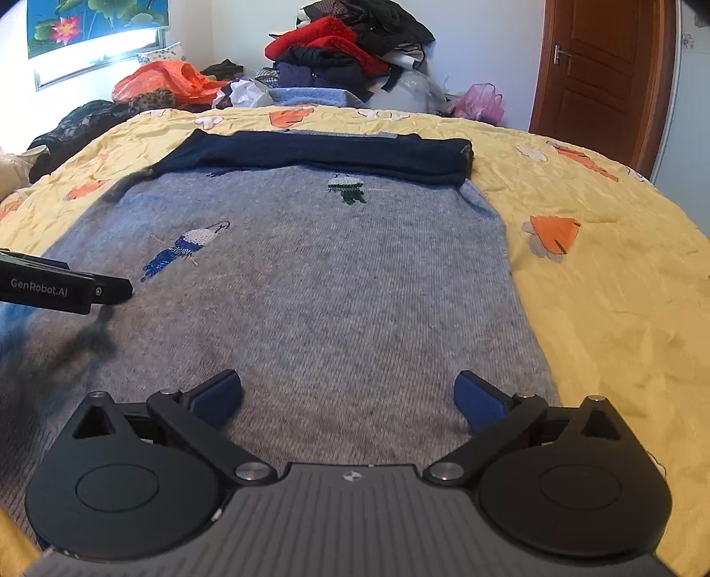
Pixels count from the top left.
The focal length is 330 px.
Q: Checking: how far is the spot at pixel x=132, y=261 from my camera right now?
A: 21.3 cm
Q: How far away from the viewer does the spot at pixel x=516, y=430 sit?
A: 7.0 cm
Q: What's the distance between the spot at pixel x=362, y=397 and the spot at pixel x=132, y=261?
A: 20.1 cm
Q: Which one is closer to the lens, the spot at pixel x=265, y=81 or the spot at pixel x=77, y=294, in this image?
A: the spot at pixel x=77, y=294
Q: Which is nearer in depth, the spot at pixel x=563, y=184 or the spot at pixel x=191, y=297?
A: the spot at pixel x=191, y=297
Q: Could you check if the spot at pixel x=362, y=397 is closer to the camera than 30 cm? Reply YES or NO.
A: YES
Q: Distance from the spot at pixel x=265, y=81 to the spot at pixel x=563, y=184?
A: 172.3 cm
